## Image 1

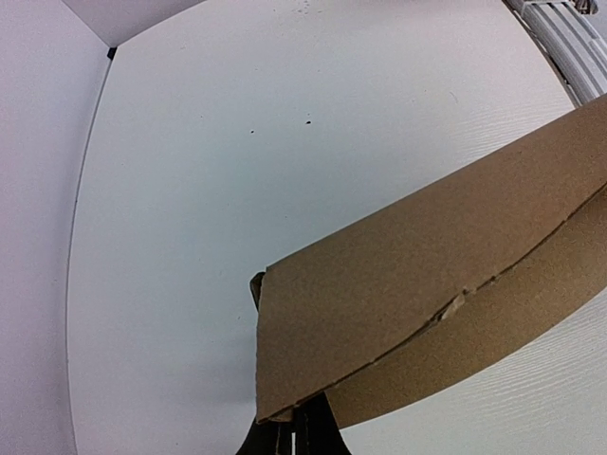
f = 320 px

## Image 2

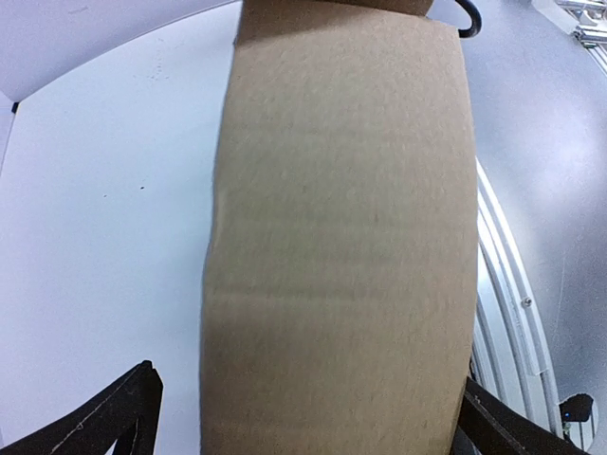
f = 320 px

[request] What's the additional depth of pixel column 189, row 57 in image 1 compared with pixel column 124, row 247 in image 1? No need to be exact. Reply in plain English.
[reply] Measured from the camera, pixel column 189, row 57 in image 1 sits behind pixel column 124, row 247 in image 1 by 82 mm.
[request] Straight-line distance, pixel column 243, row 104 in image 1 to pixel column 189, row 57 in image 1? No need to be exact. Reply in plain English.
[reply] The direct distance between pixel column 243, row 104 in image 1 and pixel column 189, row 57 in image 1 works out to 178 mm.
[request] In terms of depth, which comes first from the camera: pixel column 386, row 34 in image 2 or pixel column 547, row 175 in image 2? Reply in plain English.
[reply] Looking at pixel column 386, row 34 in image 2 and pixel column 547, row 175 in image 2, what sits nearer the lens is pixel column 386, row 34 in image 2.
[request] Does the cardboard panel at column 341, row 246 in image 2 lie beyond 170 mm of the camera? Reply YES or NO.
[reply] NO
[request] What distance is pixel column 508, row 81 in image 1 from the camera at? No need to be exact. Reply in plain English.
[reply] Along the camera's viewing axis, pixel column 508, row 81 in image 1 is 288 mm out.
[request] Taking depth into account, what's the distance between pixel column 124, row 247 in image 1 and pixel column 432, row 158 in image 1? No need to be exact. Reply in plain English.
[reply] Taking depth into account, pixel column 124, row 247 in image 1 and pixel column 432, row 158 in image 1 are 377 mm apart.
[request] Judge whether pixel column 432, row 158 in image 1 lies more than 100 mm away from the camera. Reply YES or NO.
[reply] YES
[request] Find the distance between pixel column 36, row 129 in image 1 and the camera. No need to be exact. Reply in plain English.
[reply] Pixel column 36, row 129 in image 1 has a depth from the camera of 404 mm.
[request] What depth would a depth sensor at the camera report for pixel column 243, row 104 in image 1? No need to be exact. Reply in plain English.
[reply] Relative to the camera, pixel column 243, row 104 in image 1 sits at a depth of 387 mm.
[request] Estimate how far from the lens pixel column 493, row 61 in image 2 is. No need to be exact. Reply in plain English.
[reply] Along the camera's viewing axis, pixel column 493, row 61 in image 2 is 404 mm out.
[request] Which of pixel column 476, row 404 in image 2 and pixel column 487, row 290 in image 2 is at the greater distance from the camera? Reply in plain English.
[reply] Of pixel column 476, row 404 in image 2 and pixel column 487, row 290 in image 2, the more distant from the viewpoint is pixel column 487, row 290 in image 2.
